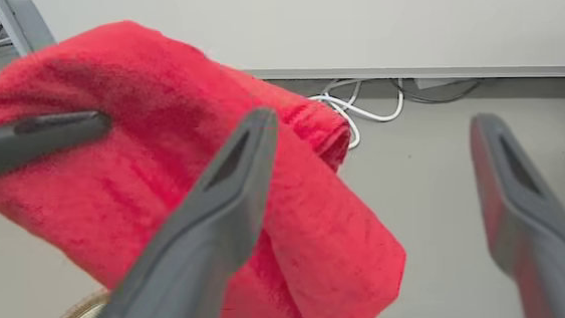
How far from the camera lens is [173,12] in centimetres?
82.8

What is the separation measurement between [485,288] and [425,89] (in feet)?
1.289

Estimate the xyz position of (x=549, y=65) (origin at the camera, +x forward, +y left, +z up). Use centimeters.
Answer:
(70.3, -41.6, 14.4)

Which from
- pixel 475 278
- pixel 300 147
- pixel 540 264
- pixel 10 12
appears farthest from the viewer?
pixel 10 12

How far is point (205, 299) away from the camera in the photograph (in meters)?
0.076

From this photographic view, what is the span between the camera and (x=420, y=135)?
30.45 inches

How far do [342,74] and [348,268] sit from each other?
0.660 m

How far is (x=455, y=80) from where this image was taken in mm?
834

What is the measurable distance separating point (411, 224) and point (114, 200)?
521 millimetres

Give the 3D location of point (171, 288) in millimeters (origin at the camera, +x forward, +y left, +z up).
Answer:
(73, 15, -17)

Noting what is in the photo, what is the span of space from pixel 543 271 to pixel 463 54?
732mm

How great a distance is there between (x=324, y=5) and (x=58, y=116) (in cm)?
61.5

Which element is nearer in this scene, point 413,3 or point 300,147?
point 300,147

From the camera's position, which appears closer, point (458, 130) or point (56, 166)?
point (56, 166)

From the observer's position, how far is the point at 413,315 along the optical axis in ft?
1.863

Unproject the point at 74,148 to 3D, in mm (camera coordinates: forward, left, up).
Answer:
(191, 73, 4)

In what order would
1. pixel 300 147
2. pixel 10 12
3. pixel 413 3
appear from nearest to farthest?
pixel 300 147, pixel 413 3, pixel 10 12

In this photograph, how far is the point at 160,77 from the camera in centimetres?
17.7

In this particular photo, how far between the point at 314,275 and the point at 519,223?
13.0 centimetres

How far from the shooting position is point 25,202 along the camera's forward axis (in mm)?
189

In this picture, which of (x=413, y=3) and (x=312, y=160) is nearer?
(x=312, y=160)

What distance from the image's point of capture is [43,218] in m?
0.192

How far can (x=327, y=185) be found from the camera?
0.191 metres
